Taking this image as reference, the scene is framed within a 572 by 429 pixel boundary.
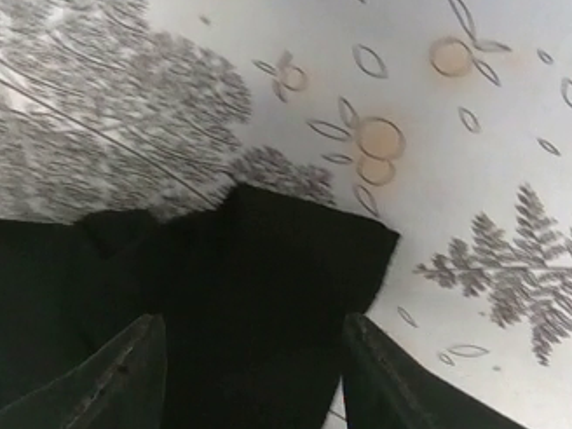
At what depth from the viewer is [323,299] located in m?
0.17

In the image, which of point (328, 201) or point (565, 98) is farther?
point (328, 201)

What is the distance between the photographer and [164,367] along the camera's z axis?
0.15 meters

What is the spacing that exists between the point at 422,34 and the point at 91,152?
0.293 feet

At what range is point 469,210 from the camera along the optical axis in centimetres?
16.4

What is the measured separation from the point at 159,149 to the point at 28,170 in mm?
41

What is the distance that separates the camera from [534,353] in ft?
0.57

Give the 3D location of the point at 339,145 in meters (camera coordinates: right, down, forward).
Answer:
(0.013, -0.016, 0.165)

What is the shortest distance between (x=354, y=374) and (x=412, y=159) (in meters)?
0.06

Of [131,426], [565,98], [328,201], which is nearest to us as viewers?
[131,426]

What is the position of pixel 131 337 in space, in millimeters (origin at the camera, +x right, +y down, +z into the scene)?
(-28, 23, 124)

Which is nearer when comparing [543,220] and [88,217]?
[543,220]

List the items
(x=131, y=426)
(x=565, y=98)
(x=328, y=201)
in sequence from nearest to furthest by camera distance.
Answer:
(x=131, y=426) < (x=565, y=98) < (x=328, y=201)

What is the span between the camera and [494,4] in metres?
0.15

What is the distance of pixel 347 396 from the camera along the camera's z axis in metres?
0.14

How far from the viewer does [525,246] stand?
16.4cm

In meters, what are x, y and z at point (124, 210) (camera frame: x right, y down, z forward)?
(-0.044, -0.001, 0.185)

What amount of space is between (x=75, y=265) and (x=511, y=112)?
11.0 cm

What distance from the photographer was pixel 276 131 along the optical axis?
0.17m

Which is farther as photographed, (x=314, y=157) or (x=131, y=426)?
(x=314, y=157)

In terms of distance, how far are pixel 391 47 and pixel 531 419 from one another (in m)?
0.10

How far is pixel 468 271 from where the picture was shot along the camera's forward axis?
0.556ft

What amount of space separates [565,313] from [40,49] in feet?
0.48
